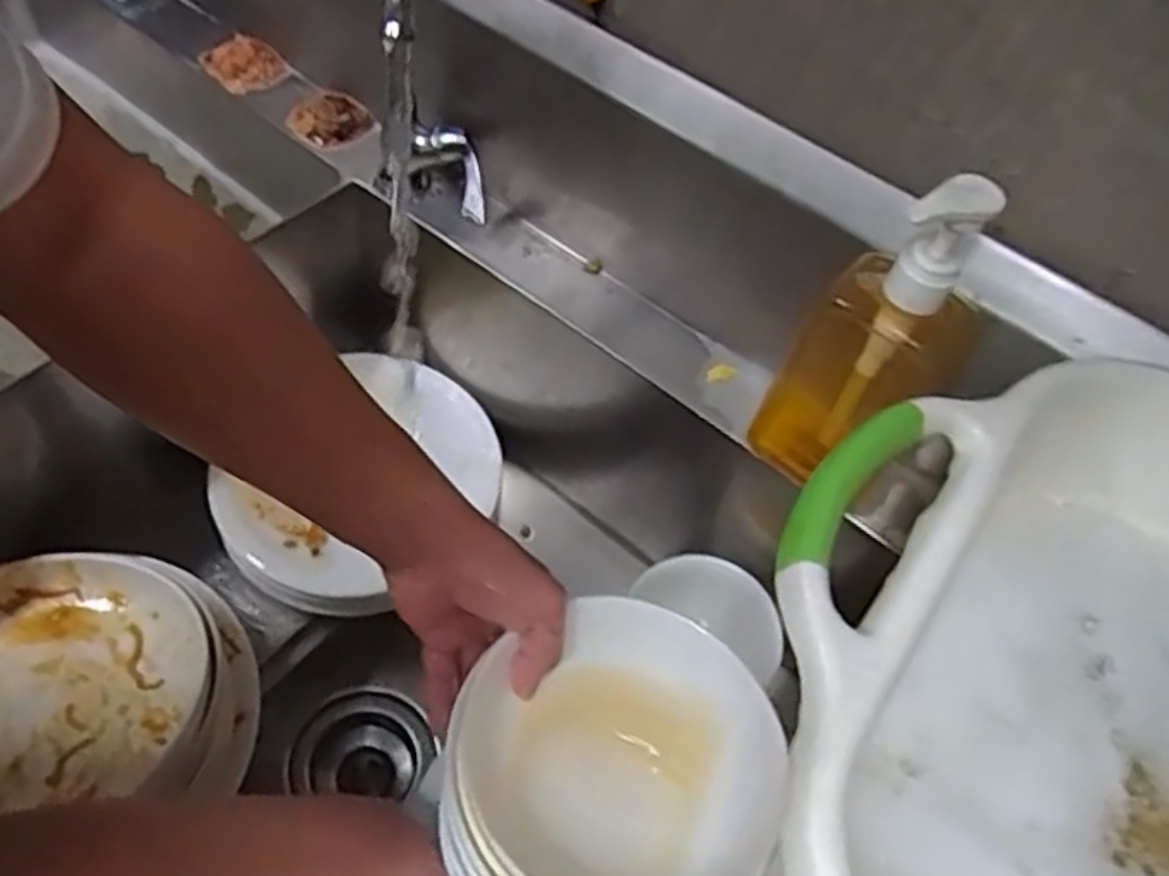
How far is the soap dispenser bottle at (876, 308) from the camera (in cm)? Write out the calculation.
Edges: (752, 448), (1005, 195)
Physical size ≈ 20.3 cm
Size in the image = √((1005 − 752)² + (448 − 195)²) = 358 px
Focal length ≈ 890 px
Distance = focal length × physical size ÷ size in the image = 890 × 20.3 ÷ 358 = 50.5 cm
